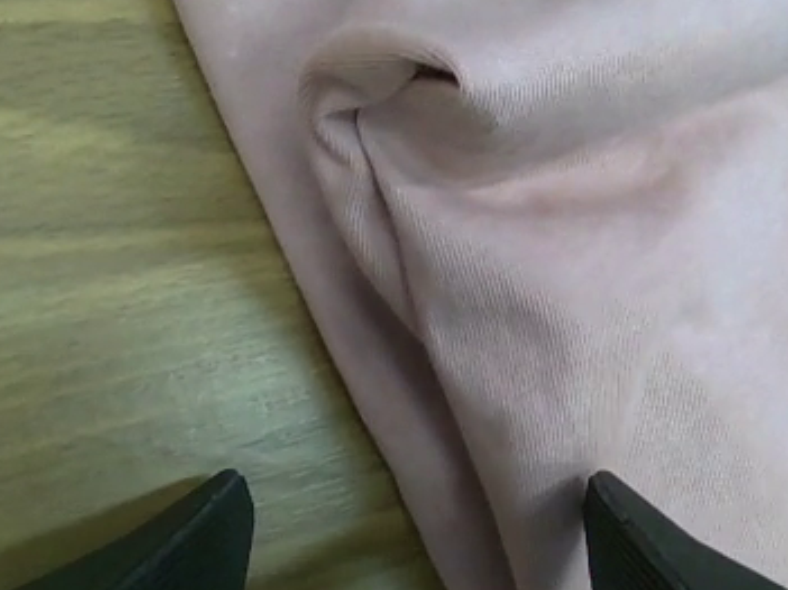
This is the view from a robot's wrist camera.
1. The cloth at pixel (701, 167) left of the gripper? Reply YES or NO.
NO.
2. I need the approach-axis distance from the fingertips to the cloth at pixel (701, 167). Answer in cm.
5.8cm.
